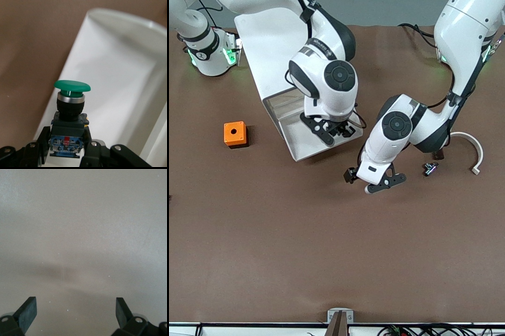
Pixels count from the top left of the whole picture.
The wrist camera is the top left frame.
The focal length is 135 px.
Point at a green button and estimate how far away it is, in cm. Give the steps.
Position in the image: (71, 86)
Edge pixels: (57, 87), (89, 90)
Size in pixels = sqrt((89 - 57)**2 + (90 - 87)**2) = 32 px
Physical size ~ 3.2 cm
Distance from the camera = focal length * physical size / size in pixels = 135 * 3.2 / 32 = 13.5 cm
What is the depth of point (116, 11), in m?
0.29
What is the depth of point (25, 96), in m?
0.29
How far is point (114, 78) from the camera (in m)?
0.22
